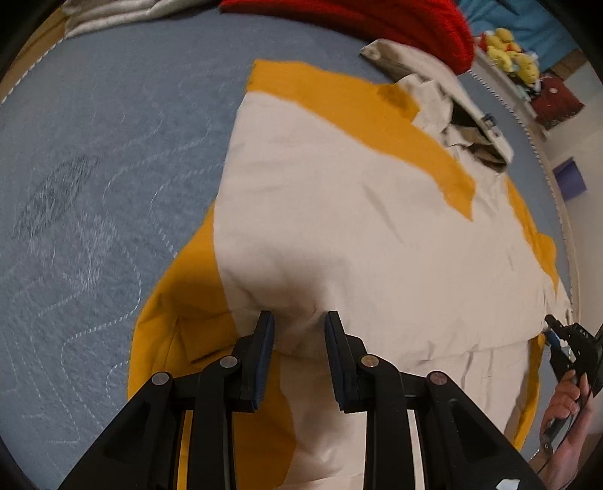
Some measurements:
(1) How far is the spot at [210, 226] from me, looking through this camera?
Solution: 0.137 meters
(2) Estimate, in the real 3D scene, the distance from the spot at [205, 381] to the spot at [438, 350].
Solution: 0.190 meters
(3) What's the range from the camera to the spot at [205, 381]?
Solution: 0.062 meters
